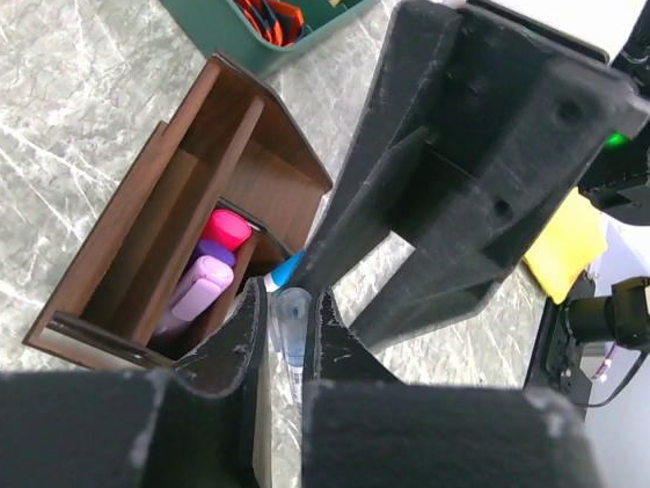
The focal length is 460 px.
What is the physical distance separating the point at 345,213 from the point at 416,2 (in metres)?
0.070

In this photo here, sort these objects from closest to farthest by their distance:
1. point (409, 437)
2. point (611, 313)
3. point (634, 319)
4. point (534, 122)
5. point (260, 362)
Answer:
1. point (409, 437)
2. point (260, 362)
3. point (534, 122)
4. point (634, 319)
5. point (611, 313)

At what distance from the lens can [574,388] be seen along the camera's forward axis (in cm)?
62.9

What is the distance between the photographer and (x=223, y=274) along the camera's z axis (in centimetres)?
25.8

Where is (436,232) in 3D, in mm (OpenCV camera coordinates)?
(36, -4, 146)

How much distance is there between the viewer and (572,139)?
12.5cm

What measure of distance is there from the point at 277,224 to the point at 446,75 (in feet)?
0.644

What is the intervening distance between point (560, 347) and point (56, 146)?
2.108 ft

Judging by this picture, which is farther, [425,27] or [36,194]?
[36,194]

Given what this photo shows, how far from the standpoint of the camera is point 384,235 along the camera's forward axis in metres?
0.199

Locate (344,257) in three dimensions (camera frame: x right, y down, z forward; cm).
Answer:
(0.7, 0.5, 17.5)

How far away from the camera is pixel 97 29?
0.376 meters

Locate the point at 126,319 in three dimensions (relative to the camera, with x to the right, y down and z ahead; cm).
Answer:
(-11.2, 4.3, 25.4)

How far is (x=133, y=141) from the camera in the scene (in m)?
0.372

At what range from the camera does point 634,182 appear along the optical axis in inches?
8.85

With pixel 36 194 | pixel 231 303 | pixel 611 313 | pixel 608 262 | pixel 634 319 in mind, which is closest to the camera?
pixel 231 303

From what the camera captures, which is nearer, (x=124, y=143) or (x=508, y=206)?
(x=508, y=206)

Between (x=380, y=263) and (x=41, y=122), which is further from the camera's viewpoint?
(x=380, y=263)

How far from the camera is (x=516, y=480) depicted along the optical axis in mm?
29

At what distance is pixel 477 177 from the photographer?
0.469 ft

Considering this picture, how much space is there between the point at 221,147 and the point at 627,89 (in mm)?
237

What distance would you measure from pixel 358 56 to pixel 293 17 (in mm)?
162

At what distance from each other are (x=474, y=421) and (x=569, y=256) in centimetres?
70.7
